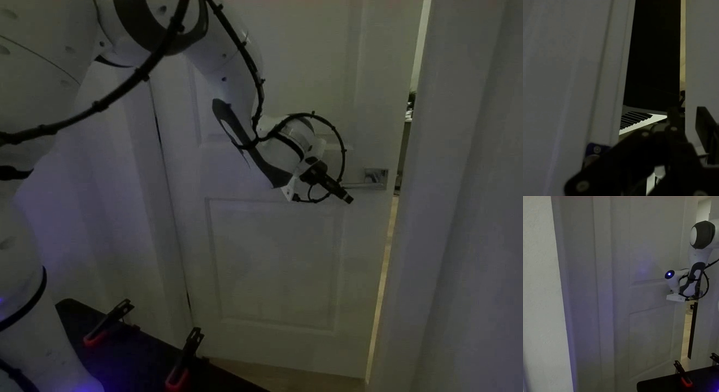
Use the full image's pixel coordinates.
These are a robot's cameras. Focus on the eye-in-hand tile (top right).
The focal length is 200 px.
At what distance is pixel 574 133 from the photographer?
0.837 feet

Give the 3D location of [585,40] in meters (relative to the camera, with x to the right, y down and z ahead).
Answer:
(-0.051, -0.083, 0.300)

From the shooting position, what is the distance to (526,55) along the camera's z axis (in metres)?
0.273

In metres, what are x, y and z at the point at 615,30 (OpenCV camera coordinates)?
(-0.008, -0.109, 0.328)

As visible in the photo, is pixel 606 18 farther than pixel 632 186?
Yes

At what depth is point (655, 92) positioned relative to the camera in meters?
0.671

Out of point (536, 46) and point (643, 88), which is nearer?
point (536, 46)

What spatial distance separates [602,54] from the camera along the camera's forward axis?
11.93 inches

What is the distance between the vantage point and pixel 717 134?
114mm

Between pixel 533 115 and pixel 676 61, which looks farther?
pixel 676 61

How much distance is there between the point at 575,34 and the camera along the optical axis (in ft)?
0.984

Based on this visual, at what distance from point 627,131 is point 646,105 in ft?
1.457

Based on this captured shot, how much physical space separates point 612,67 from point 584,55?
1.72 inches

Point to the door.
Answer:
[718,82]

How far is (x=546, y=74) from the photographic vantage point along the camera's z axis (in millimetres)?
270

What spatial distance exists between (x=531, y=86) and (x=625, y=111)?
0.448 metres

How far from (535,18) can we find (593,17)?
3.10 inches

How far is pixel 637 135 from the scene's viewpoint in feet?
0.390
